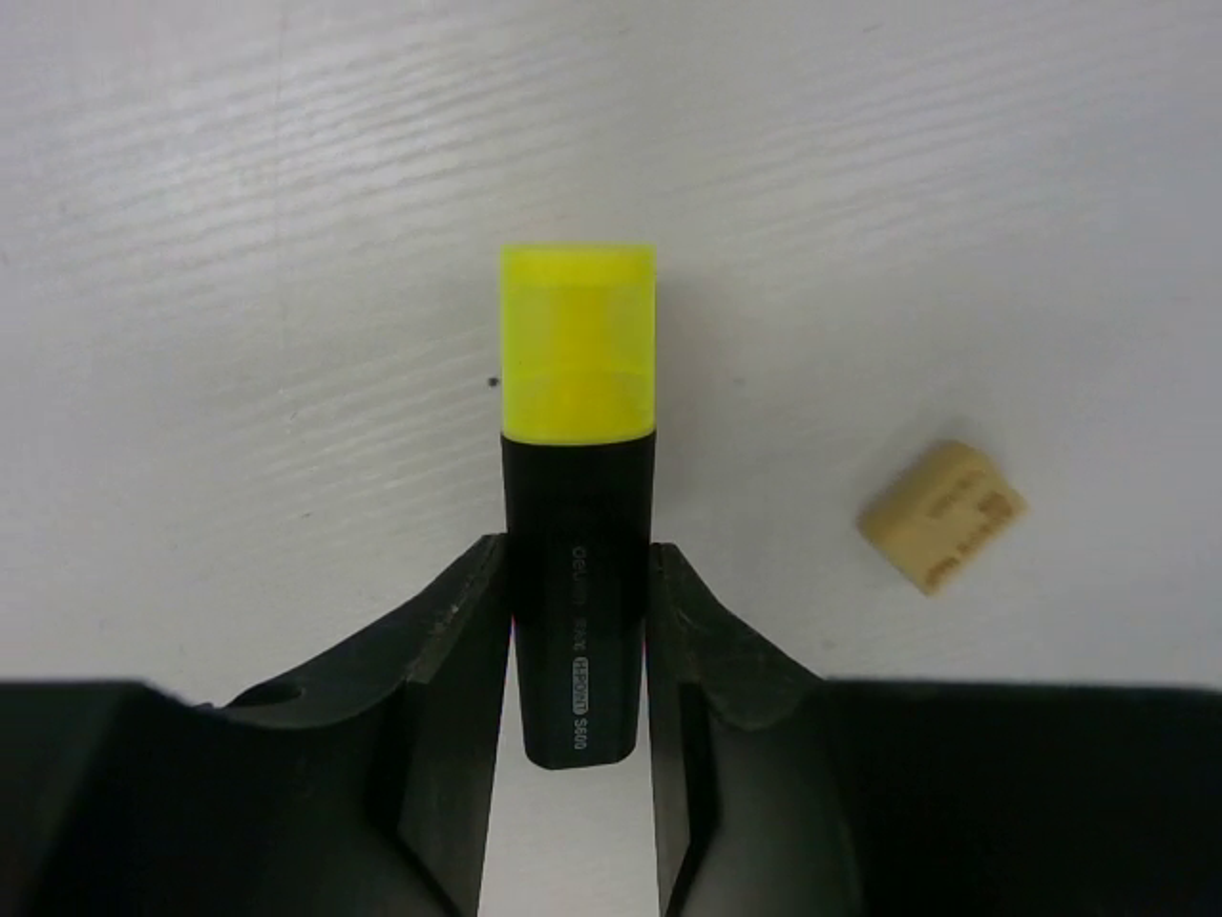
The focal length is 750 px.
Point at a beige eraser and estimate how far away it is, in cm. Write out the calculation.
Location: (940, 512)
Opposite edges: (889, 558), (995, 462)
Size in pixels = sqrt((995 - 889)**2 + (558 - 462)**2) = 143 px
Physical size ~ 3.3 cm
Distance = focal length * physical size / size in pixels = 750 * 3.3 / 143 = 17.3 cm
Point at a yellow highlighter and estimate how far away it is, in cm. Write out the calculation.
Location: (577, 363)
Opposite edges: (506, 506), (650, 506)
Size in pixels = 650 - 506 = 144 px
Physical size ~ 2.5 cm
Distance = focal length * physical size / size in pixels = 750 * 2.5 / 144 = 13.0 cm
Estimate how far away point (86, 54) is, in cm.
15.1
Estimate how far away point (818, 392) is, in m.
0.18
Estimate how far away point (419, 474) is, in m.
0.18
